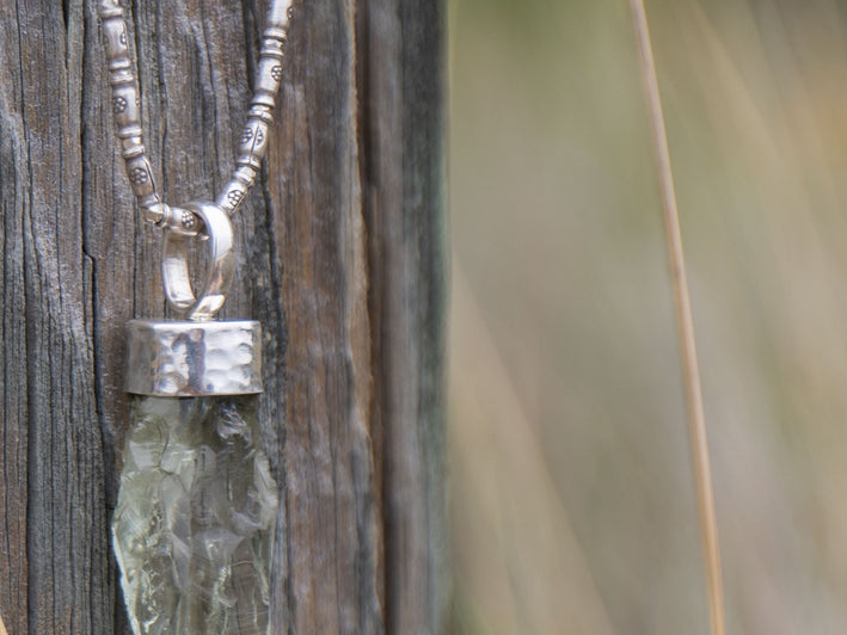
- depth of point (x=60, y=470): 24.1 cm
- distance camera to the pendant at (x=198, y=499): 24.0 cm
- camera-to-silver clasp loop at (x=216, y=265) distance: 23.9 cm
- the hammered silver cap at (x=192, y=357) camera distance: 23.6 cm
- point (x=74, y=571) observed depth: 24.3 cm
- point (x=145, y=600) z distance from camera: 24.1 cm
